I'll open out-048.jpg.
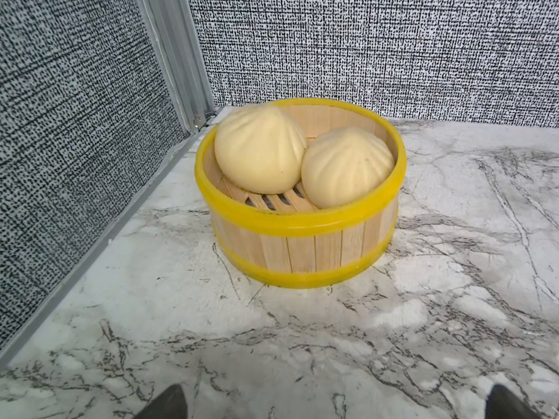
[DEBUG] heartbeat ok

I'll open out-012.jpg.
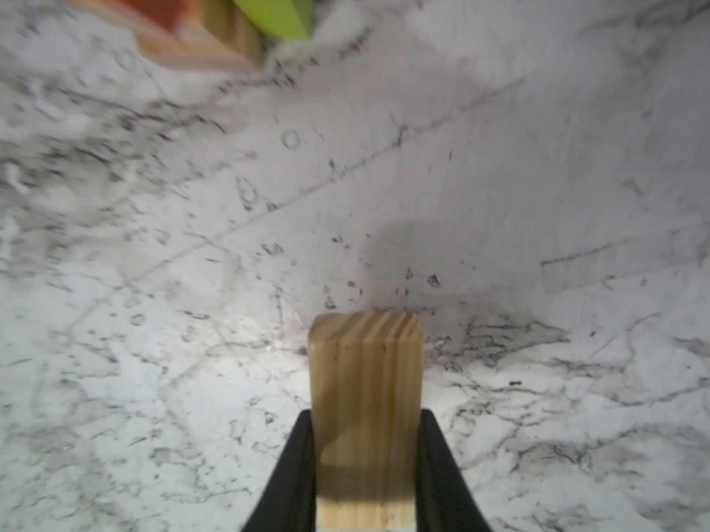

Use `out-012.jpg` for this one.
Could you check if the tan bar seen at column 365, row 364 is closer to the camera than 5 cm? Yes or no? No.
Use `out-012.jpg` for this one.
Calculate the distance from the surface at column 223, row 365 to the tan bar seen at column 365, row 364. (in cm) The direct distance between the surface at column 223, row 365 and the tan bar seen at column 365, row 364 works out to 7.0 cm.
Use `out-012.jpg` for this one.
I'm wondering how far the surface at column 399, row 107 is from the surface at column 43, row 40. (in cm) The estimated distance from the surface at column 399, row 107 to the surface at column 43, row 40 is 10.9 cm.
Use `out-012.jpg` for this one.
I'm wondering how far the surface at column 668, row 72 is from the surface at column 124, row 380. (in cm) The segment joining the surface at column 124, row 380 and the surface at column 668, row 72 has a length of 21.3 cm.
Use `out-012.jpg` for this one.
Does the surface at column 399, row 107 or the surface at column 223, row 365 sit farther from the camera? Between the surface at column 399, row 107 and the surface at column 223, row 365, the object deeper in the scene is the surface at column 223, row 365.
